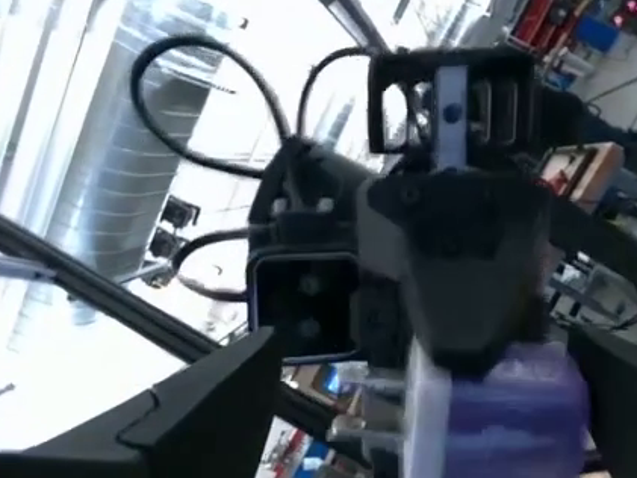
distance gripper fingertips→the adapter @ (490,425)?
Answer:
Approximately 2.1 centimeters.
